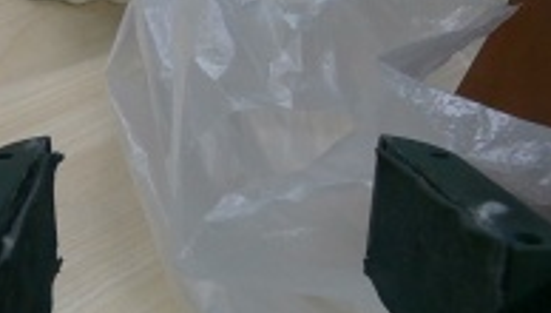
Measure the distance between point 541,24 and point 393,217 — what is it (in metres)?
0.096

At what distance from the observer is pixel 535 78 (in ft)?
0.562

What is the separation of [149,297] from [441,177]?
0.123m

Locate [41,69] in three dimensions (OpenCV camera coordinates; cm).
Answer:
(-9.7, -3.6, 24.2)

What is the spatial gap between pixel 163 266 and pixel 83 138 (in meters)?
0.062

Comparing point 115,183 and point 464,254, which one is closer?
point 464,254

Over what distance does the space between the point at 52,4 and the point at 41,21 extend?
14mm

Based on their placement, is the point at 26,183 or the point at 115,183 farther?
the point at 115,183

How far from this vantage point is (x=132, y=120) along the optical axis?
0.589 ft

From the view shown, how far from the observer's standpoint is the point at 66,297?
18.1cm

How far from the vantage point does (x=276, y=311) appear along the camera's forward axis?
0.596 feet

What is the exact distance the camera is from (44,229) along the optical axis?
8.8 cm

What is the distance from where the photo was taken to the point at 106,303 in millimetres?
183

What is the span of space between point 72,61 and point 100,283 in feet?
0.349

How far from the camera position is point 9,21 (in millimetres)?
257

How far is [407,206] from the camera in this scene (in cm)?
9.2

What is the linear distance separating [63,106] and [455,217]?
0.185 meters

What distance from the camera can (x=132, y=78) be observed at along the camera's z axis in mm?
188

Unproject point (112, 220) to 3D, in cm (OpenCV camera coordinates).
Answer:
(-5.5, 2.2, 20.2)

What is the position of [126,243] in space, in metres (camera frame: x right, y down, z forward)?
(-0.049, 0.029, 0.198)
